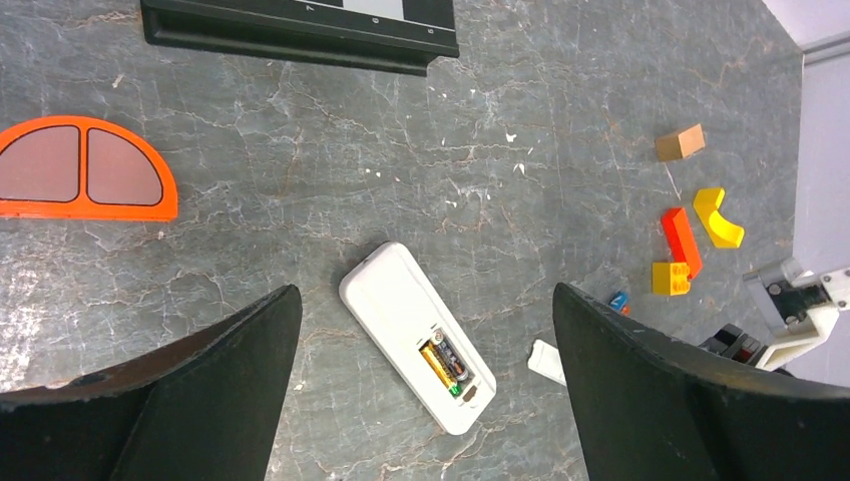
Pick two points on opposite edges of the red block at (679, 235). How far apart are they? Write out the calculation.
Physical size ≈ 7.9 cm
Edge pixels: (670, 208), (693, 278)
Size in pixels = sqrt((693 - 670)^2 + (278 - 208)^2) = 74 px
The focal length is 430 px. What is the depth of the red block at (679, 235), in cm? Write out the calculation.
Distance from the camera = focal length * physical size / size in pixels = 430 * 7.9 / 74 = 45.9 cm
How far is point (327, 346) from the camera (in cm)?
24.9
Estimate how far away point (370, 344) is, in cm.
26.4
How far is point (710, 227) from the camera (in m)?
0.494
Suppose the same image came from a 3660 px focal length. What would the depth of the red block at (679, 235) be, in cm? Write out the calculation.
Distance from the camera = focal length * physical size / size in pixels = 3660 * 7.9 / 74 = 390.7 cm
